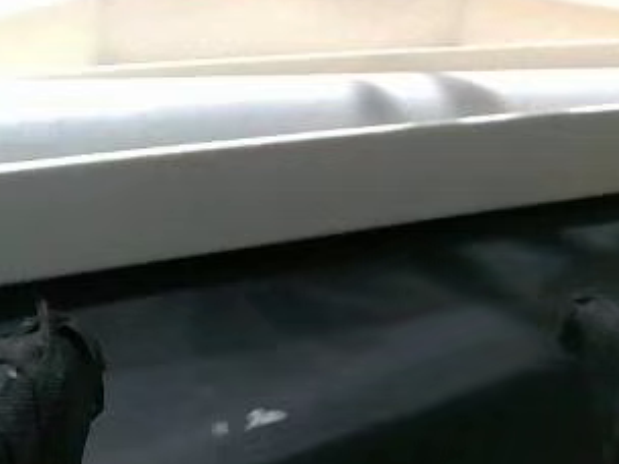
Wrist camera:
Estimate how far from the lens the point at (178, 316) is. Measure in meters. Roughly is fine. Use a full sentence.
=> The point at (178, 316) is at a depth of 0.19 m.
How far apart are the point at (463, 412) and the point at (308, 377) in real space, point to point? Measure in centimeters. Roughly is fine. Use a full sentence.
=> Between the point at (463, 412) and the point at (308, 377), the distance is 4 cm.
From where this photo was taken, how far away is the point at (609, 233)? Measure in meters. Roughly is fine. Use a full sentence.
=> The point at (609, 233) appears at a camera distance of 0.26 m.
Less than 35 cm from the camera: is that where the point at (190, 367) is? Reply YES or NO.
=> YES
